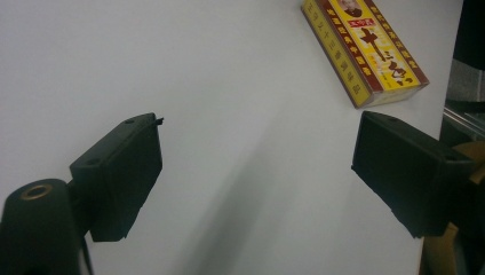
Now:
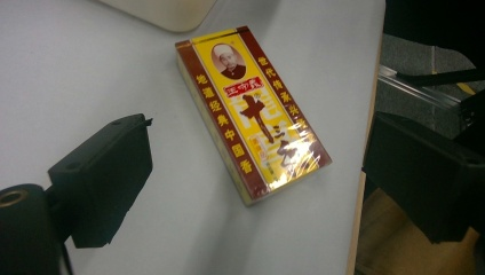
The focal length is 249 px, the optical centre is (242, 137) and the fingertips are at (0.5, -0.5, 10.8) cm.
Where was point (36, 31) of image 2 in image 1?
out of view
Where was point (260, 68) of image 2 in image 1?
[372, 13]
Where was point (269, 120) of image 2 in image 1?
[381, 47]
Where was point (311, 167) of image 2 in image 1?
[414, 83]
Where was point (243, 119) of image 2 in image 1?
[362, 42]
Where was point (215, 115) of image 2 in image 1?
[342, 35]
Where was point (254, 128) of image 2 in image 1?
[371, 49]
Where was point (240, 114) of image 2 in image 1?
[360, 38]
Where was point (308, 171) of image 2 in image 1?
[411, 84]
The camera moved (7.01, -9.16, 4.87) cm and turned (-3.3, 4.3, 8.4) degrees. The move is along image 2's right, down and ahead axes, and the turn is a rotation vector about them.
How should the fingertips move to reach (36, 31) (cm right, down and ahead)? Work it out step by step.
In image 1: out of view, so can't triangulate
Depth ≈ 18.2 cm
Right of the camera ≈ -15.2 cm
Down from the camera ≈ -7.8 cm
From the fingertips = (right, down, depth) − fingertips = (-15.2, -7.8, 18.2) − (0.5, -0.5, 10.8) = (-15.7, -7.3, 7.4) cm
Would the fingertips close on that exact spot? no
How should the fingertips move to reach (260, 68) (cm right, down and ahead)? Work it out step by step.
In image 1: (372, 13)
Lens distortion: small
With the camera's turn undone = (372, 13) rotated by (3.3, -4.3, -8.4) degrees = (333, -17)
Parallax in y = -17 − 68 = -85 px
Pixels from centre = -17 − 137 = -154 px
Depth = (focal length × move down − pixels from centre × move ahead) ÷ parallax = (249 × (-9.16) − (-154) × 4.87) ÷ (-85) = (-2280.84 − (-749.98)) ÷ (-85) = -1530.86 ÷ (-85) = 18.0 cm
Right of the camera = (x − centre x) × depth ÷ focal length = (260 − 242) × 18.0 ÷ 249 = 1.3 cm
Down from the camera = (y − centre y) × depth ÷ focal length = (68 − 137) × 18.0 ÷ 249 = -5.0 cm
From the fingertips = (right, down, depth) − fingertips = (1.3, -5.0, 18.0) − (0.5, -0.5, 10.8) = (0.8, -4.5, 7.2) cm
Would the fingertips close on that exact spot? no
